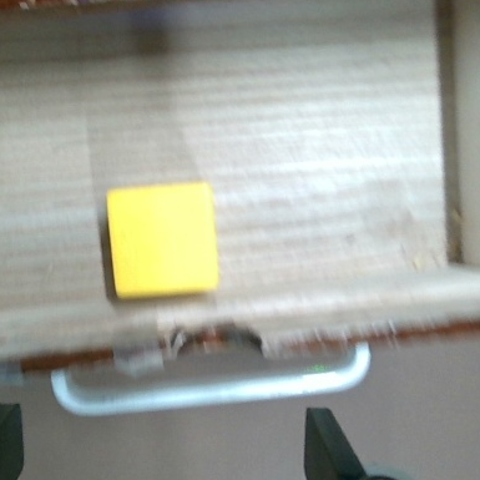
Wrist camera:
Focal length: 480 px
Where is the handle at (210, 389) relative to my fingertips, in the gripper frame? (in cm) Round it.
2 cm to the right; 5 cm down; 13 cm forward.
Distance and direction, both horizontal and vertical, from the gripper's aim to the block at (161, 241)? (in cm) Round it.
1 cm to the left; 5 cm up.
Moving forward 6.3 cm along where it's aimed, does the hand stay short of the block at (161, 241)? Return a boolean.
True
